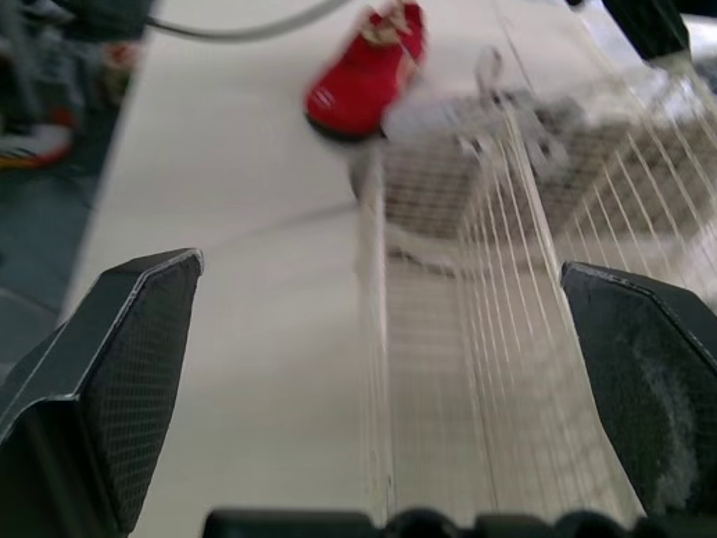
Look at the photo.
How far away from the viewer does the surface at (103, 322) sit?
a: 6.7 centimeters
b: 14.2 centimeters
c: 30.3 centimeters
a
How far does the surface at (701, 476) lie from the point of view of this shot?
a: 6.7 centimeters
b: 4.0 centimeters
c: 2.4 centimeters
a
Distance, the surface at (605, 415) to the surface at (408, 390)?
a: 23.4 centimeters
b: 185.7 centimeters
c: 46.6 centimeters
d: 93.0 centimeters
a
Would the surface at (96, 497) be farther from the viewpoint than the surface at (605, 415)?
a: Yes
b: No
b
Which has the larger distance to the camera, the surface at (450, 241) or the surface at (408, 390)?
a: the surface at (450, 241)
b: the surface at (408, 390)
a
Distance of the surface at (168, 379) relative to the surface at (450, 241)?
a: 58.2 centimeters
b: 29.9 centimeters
b
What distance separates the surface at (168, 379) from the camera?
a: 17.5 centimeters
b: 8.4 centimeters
b
